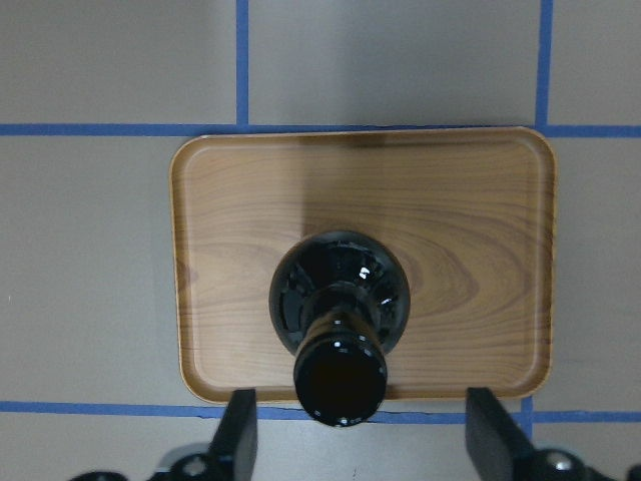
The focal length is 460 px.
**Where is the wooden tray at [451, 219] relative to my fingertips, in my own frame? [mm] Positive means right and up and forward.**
(93, 52, 227)

